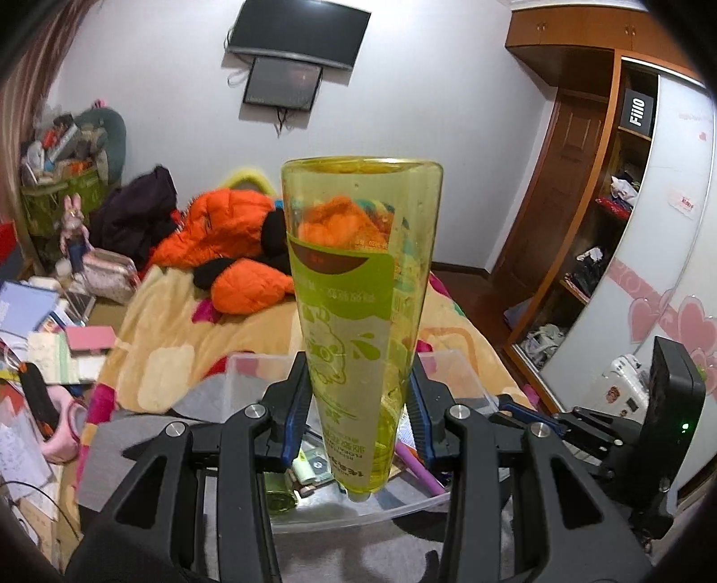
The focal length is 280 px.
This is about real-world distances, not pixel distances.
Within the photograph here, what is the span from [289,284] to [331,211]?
0.468 m

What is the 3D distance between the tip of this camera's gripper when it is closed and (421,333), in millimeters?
586

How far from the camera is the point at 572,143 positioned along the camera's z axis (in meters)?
1.457

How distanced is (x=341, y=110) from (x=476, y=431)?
5.751ft

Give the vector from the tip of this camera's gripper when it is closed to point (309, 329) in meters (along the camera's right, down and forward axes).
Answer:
(-0.015, -0.022, -0.047)

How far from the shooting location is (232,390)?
205 millimetres

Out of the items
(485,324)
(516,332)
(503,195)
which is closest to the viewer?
(516,332)

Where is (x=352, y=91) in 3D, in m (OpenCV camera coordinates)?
(-0.040, -1.194, 1.350)

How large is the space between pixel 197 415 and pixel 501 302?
234.7cm

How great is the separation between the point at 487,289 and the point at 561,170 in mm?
1271

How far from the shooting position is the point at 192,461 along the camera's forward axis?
0.057 metres

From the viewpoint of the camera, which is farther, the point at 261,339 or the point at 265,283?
the point at 265,283

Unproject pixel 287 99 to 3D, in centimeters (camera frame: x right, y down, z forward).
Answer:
(-39.9, -104.8, 122.4)

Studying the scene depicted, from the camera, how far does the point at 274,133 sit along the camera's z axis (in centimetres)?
138.5

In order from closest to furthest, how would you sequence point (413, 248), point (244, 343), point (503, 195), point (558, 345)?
point (413, 248) → point (244, 343) → point (558, 345) → point (503, 195)

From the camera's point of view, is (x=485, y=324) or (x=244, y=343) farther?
(x=485, y=324)

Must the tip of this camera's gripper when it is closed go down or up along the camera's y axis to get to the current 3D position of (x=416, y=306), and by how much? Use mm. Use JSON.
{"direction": "up", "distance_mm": 30}

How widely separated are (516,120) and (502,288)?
150.2cm

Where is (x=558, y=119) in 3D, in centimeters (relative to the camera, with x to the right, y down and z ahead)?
(169.2, -144.5, 153.0)

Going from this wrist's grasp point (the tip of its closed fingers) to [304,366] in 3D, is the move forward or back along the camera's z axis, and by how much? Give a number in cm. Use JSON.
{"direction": "back", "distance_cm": 2.4}

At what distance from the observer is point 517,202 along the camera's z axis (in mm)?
2116

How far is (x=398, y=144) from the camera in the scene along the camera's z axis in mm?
1631

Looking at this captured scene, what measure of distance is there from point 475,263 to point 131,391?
2680 millimetres

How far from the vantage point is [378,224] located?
0.062 meters

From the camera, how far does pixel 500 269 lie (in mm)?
2321

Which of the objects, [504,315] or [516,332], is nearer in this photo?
[516,332]

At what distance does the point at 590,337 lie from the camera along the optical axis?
3.223 feet
